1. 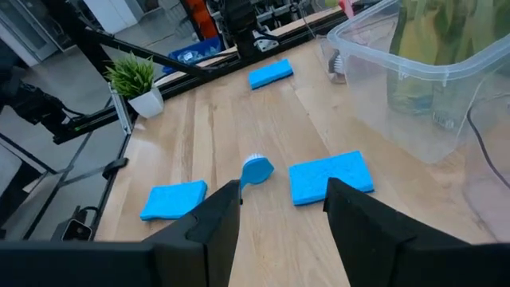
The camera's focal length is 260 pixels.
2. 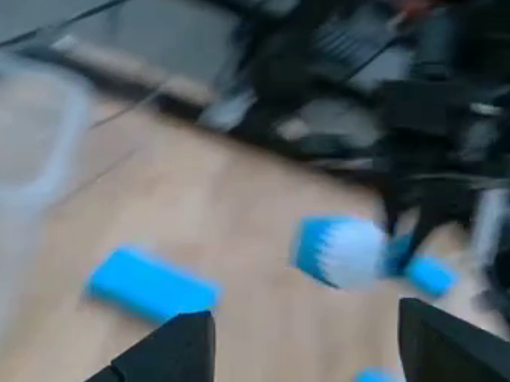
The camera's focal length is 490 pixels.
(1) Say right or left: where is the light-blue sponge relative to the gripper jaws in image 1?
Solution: right
